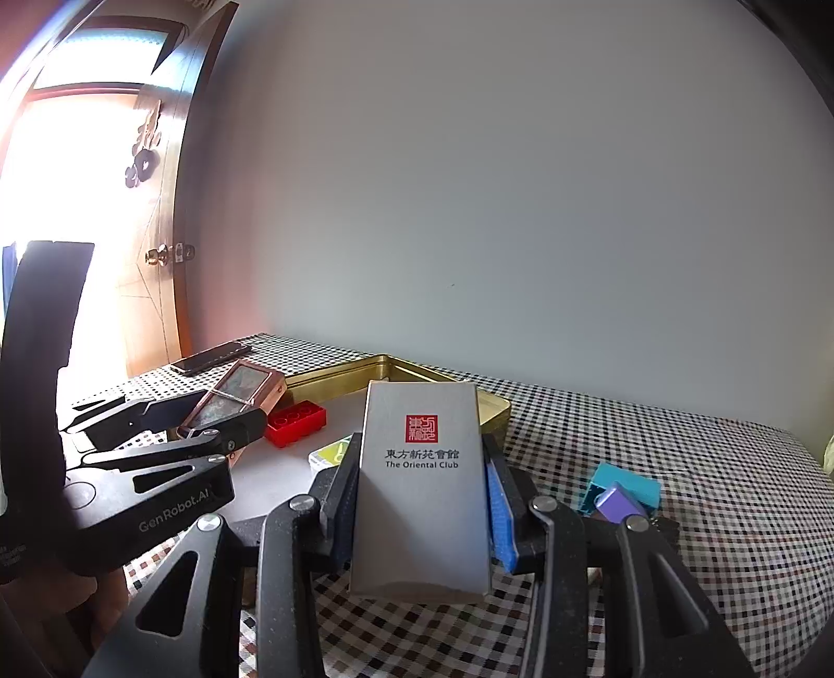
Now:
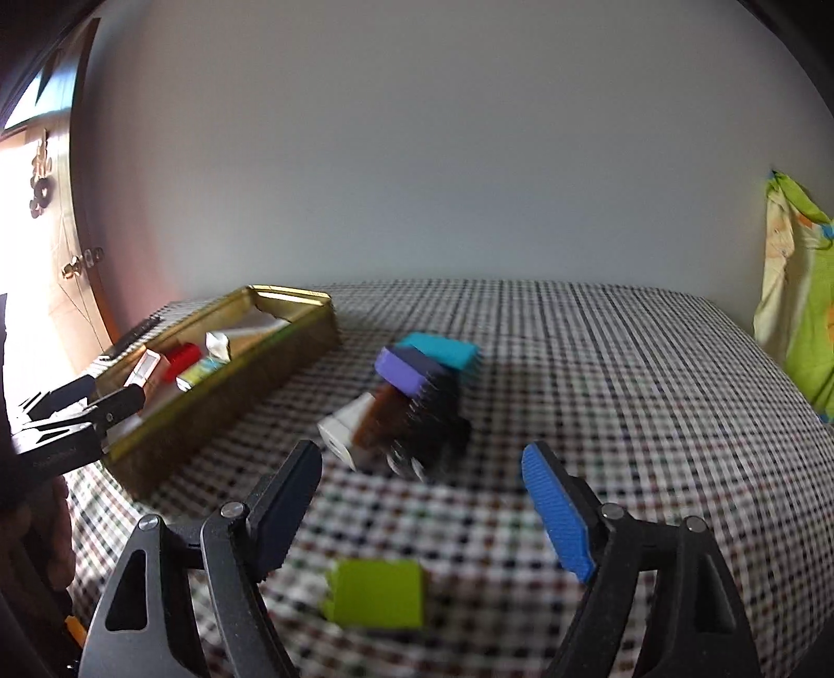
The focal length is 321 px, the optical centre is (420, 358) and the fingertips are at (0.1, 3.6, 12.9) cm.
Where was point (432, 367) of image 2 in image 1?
[637, 504]
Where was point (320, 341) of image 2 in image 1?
[498, 448]
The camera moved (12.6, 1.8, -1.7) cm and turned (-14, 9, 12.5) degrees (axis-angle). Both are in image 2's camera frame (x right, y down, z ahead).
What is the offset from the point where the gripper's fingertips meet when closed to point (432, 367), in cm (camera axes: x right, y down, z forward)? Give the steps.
In image 1: (637, 504)
Lens distortion: too large to triangulate
Depth: about 21.1 cm
Right of the camera = (x - centre x) * depth / focal length = (432 - 420) * 21.1 / 321 = 0.8 cm
Down from the camera = (y - centre y) * depth / focal length = (367 - 358) * 21.1 / 321 = 0.6 cm
From the fingertips = (right, down, depth) - fingertips = (0.8, 0.6, 21.1) - (0.1, 3.6, 12.9) = (0.7, -3.0, 8.2) cm
Between the fingers? no
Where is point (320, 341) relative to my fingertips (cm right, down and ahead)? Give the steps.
In image 1: (498, 448)
Lens distortion: small
Without the rotation = (498, 448) rotated by (14, -9, -12.5) degrees = (453, 354)
Disparity in x = 453 - 320 = 133 px
Pixels from centre = 453 - 420 = 33 px
Depth = (focal length * move right - pixels from centre * move ahead) / disparity = (321 * 12.6 - 33 * (-1.7)) / 133 = (4044.6 - (-56.1)) / 133 = 4100.7 / 133 = 30.8 cm
Right of the camera: about -10.0 cm
Down from the camera: about -1.7 cm
From the fingertips = (right, down, depth) - fingertips = (-10.0, -1.7, 30.8) - (0.1, 3.6, 12.9) = (-10.1, -5.3, 17.9) cm
Between the fingers? no
